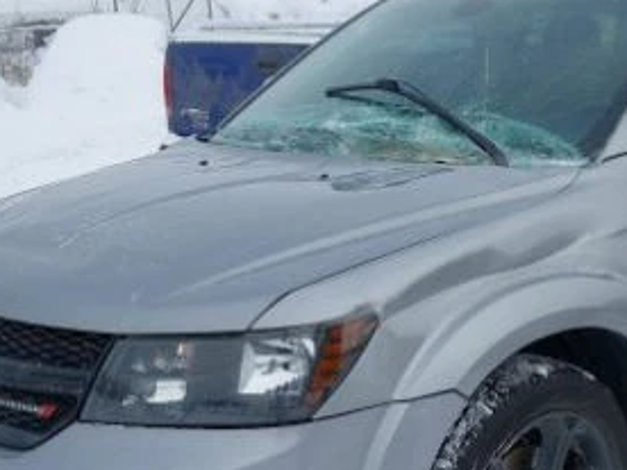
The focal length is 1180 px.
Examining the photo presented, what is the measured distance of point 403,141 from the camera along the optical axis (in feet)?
11.2

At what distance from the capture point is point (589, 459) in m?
3.01

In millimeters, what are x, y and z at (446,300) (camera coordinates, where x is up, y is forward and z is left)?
(-147, 2651, -298)

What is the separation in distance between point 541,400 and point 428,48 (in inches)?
56.2

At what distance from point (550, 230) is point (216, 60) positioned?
5422mm

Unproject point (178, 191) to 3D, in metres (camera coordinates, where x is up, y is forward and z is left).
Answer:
(0.11, 3.27, 0.36)

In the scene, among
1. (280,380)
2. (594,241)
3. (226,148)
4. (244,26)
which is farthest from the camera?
(244,26)

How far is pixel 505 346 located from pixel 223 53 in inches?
219

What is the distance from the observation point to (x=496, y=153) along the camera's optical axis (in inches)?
126

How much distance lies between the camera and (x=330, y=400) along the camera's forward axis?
8.12 feet

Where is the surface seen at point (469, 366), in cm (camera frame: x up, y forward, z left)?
(-30, 264, -35)

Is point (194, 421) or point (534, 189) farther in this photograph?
point (534, 189)

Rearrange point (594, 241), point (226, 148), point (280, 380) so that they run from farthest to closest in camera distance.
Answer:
point (226, 148) → point (594, 241) → point (280, 380)

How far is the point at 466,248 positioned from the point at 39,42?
87.9 ft

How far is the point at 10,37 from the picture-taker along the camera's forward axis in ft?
90.0

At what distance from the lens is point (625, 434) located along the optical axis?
3063 millimetres

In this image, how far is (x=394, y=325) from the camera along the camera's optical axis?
255 centimetres

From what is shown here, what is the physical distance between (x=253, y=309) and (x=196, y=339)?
134 millimetres

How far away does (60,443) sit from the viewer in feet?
8.38

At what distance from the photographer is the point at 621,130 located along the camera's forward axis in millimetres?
3156

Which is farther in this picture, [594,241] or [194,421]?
[594,241]

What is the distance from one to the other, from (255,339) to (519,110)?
1.27 meters
